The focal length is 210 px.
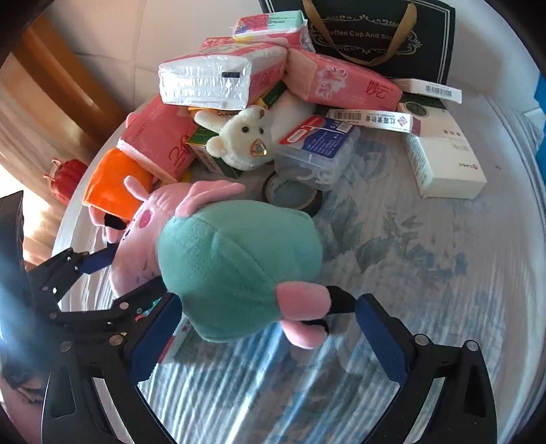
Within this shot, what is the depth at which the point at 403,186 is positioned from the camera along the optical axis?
173mm

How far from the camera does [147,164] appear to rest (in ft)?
0.656

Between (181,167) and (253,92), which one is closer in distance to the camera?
(253,92)

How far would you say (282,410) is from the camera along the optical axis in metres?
0.129

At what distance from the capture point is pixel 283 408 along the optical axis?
130mm

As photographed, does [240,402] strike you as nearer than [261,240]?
No

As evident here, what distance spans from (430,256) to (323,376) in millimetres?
135

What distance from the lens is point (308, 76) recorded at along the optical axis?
0.495 feet

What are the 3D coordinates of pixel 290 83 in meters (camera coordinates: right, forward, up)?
(0.023, 0.182, 0.158)

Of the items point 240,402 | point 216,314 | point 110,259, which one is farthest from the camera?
point 110,259

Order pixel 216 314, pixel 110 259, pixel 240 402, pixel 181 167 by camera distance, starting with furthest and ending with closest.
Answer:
pixel 181 167, pixel 110 259, pixel 240 402, pixel 216 314

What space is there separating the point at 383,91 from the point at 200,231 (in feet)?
0.723

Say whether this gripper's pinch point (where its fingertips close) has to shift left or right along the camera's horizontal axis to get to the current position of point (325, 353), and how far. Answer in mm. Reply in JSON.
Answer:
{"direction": "right", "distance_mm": 43}

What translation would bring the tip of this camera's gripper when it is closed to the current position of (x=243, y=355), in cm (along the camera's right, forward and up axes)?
(-2.3, 2.7, -6.7)

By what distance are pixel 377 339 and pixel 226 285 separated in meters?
0.081

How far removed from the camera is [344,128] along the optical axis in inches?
6.75

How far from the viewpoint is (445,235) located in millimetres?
144

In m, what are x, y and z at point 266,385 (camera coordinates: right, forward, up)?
(-0.002, 0.141, -0.126)

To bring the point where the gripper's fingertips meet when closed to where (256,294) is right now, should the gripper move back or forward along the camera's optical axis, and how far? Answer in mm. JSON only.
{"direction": "back", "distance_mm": 22}

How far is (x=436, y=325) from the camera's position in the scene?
4.74 inches

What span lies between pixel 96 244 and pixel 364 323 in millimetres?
381

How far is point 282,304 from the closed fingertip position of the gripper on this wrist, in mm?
23

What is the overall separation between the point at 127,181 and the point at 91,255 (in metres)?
0.080

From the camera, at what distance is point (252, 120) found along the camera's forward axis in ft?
0.483

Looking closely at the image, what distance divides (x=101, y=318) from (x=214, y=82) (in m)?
0.187

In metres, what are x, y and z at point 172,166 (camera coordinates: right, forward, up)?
(-0.104, 0.201, 0.071)

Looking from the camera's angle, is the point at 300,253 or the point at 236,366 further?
the point at 236,366
